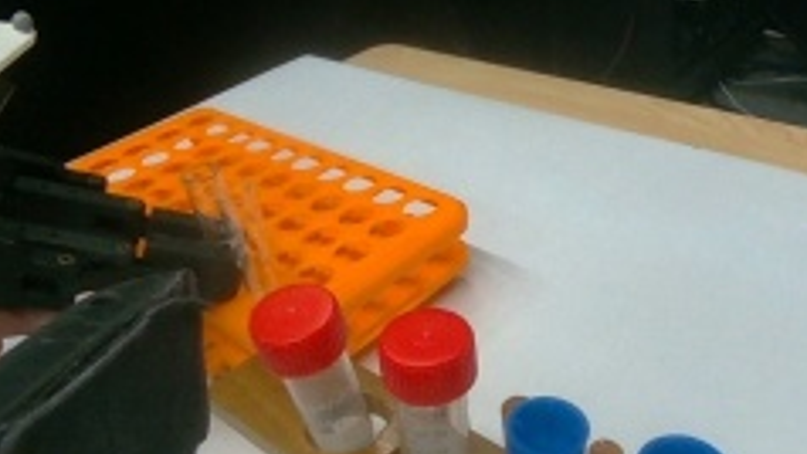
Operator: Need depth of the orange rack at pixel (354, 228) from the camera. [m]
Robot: about 0.35 m
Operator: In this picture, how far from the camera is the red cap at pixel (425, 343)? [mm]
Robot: about 154 mm
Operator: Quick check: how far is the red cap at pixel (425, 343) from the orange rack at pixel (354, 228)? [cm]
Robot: about 21 cm
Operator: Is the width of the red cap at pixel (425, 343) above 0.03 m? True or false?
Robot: false
